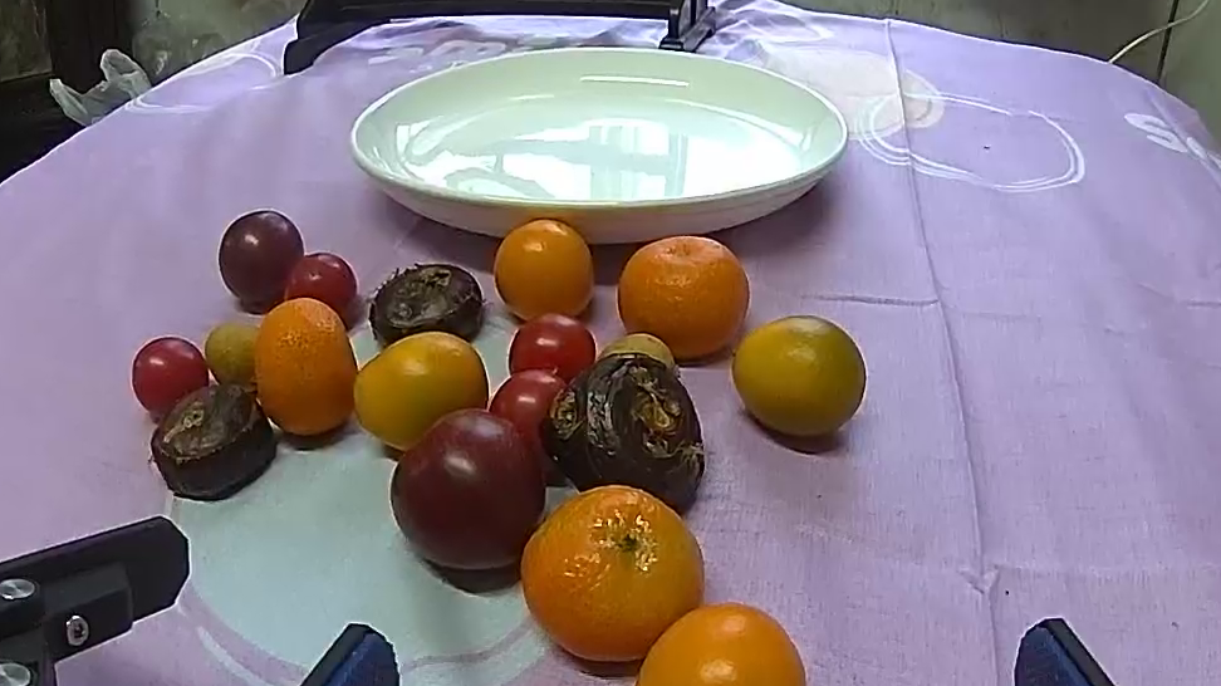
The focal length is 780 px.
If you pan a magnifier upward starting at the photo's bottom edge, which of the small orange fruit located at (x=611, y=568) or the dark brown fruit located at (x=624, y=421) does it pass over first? the small orange fruit
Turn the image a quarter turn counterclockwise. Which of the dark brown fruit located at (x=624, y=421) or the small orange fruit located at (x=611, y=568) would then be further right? the small orange fruit
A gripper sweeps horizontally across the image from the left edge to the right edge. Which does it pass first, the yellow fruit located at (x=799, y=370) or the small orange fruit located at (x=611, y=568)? the small orange fruit
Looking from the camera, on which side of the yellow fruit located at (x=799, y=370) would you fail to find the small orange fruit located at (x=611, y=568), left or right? right
